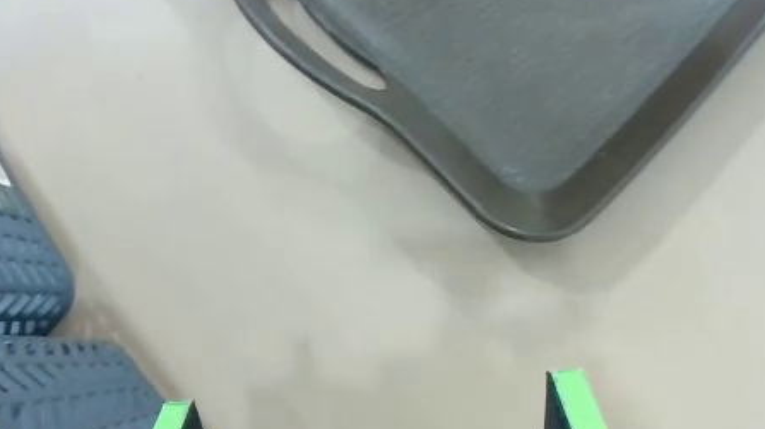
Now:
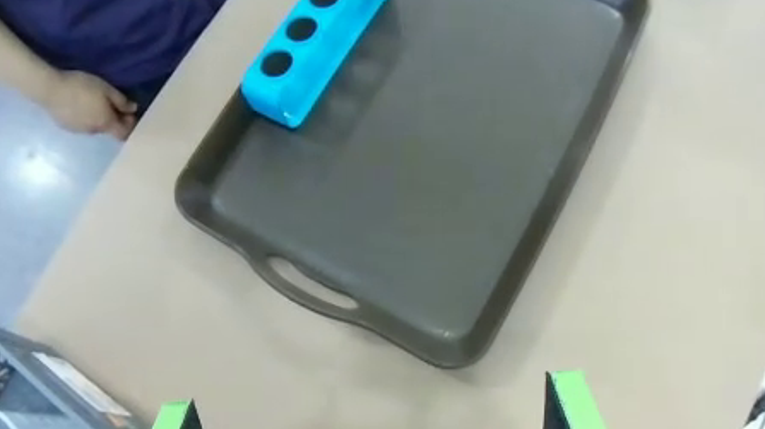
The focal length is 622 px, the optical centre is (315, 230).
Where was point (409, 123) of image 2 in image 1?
out of view
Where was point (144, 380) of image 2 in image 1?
[47, 138]
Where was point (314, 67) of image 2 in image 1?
out of view
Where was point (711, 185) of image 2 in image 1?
out of view
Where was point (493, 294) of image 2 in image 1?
[617, 136]
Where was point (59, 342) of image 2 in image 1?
out of view
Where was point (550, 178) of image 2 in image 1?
out of view
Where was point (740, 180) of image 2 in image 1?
out of view
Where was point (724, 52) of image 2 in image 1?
out of view
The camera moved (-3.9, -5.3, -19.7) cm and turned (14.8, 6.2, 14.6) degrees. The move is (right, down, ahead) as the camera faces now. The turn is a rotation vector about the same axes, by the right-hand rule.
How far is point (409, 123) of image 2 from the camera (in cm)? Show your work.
In image 1: out of view, so can't triangulate
Estimated depth ≈ 51.5 cm
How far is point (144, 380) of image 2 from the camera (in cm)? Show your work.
In image 1: (47, 138)
Lens distortion: too large to triangulate
Estimated depth ≈ 50.2 cm
